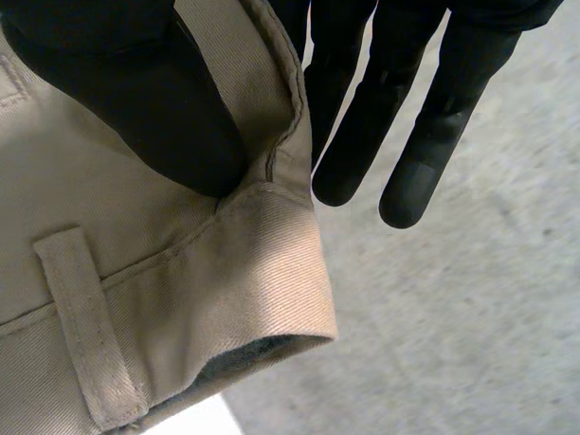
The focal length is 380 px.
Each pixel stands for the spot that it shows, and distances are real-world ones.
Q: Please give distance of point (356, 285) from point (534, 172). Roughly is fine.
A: ~321 mm.
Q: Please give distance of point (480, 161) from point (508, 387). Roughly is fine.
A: ~343 mm.
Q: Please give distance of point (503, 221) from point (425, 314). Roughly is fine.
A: ~186 mm.
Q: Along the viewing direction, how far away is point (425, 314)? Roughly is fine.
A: ~590 mm.
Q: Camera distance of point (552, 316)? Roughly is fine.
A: ~547 mm.
